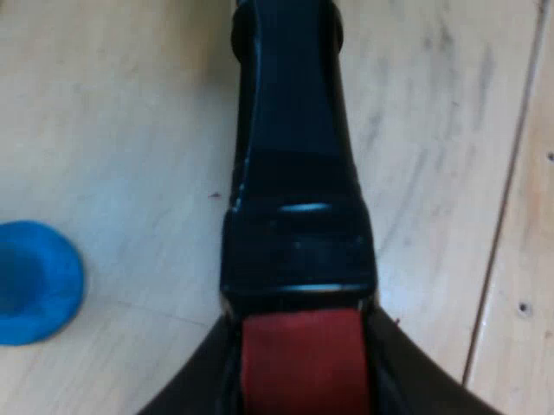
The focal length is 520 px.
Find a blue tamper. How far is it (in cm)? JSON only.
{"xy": [35, 281], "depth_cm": 19.9}
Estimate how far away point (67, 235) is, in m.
0.227
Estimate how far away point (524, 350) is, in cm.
22.1
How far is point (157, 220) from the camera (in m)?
0.230
